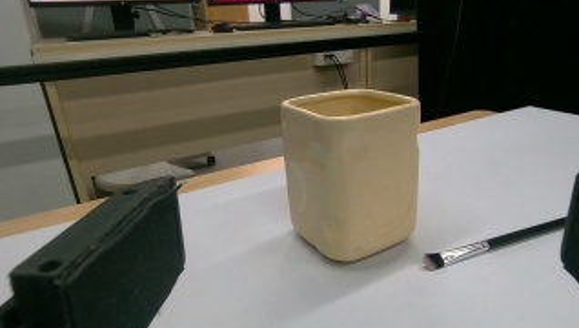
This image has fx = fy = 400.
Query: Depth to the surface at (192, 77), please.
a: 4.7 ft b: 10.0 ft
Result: a
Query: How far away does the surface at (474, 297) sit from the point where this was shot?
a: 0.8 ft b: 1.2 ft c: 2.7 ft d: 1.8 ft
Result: a
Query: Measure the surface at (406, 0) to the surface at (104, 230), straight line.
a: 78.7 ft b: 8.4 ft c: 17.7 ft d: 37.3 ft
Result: b
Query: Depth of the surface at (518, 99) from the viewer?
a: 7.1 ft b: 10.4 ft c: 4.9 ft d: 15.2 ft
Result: c
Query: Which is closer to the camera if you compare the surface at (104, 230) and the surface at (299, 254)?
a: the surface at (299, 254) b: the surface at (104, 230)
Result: b
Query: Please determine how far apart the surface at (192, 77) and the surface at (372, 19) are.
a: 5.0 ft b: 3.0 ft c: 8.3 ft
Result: b
